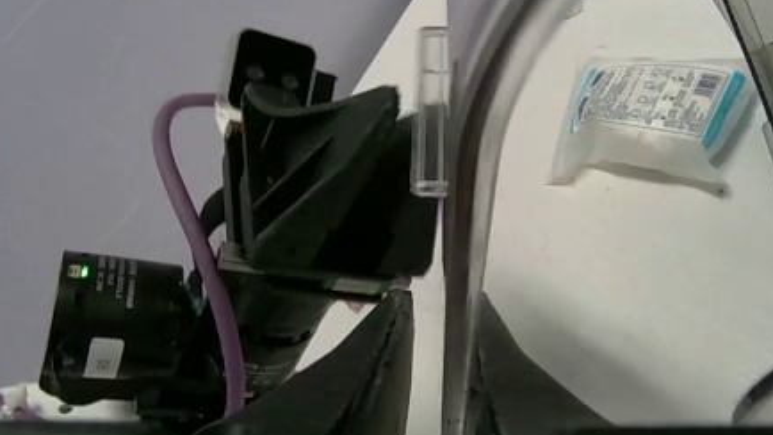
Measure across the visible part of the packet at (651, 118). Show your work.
Physical size ≈ 8.1 cm
Edges: (649, 172), (655, 59)
Size in the image = √((655 - 649)² + (172 - 59)²) = 113 px
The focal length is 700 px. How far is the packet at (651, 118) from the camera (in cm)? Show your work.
Depth = focal length × physical size / size in the image = 700 × 8.1 / 113 = 50.2 cm
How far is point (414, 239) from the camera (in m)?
0.272
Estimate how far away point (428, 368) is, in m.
0.572
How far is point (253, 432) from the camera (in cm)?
7.4
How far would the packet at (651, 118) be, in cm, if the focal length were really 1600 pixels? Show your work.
Depth = focal length × physical size / size in the image = 1600 × 8.1 / 113 = 114.7 cm
